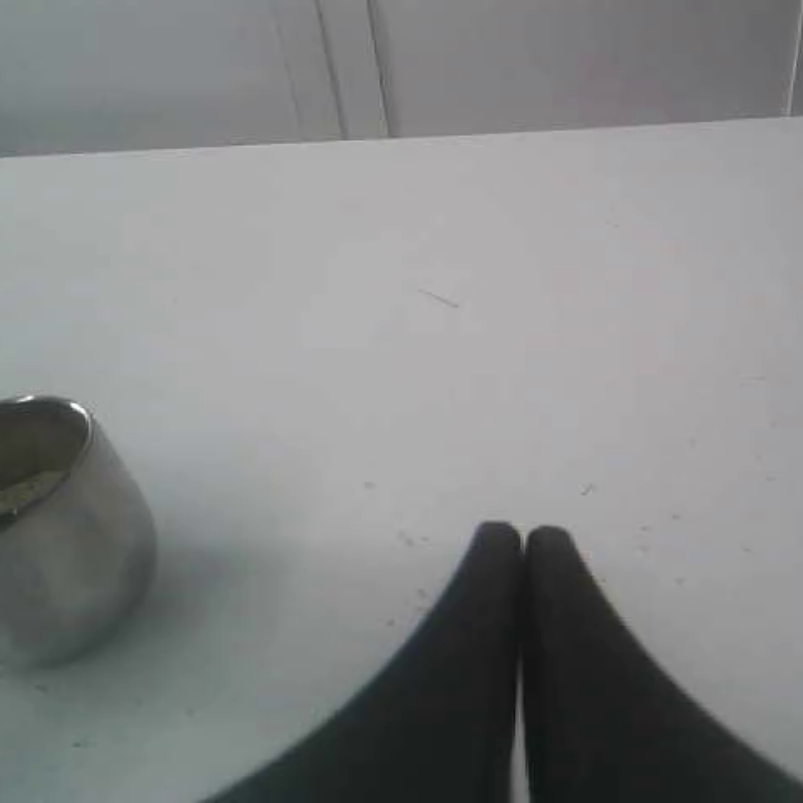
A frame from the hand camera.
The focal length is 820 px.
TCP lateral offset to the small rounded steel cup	16 cm left.
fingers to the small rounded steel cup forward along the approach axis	15 cm.
